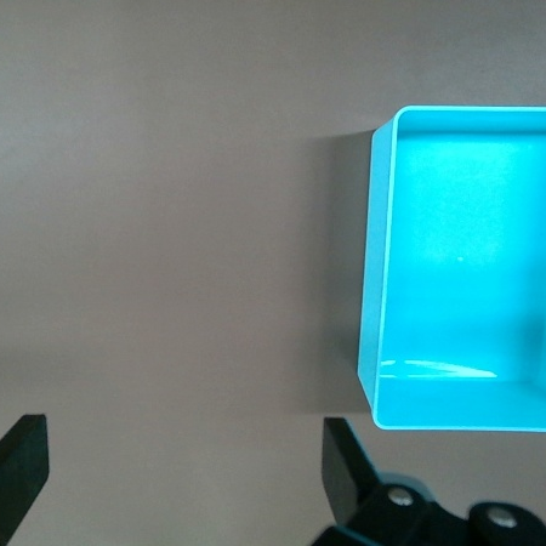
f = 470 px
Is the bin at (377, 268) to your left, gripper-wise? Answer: no
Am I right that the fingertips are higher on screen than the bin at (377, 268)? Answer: no
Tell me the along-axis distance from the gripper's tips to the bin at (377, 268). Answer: 32.7 cm
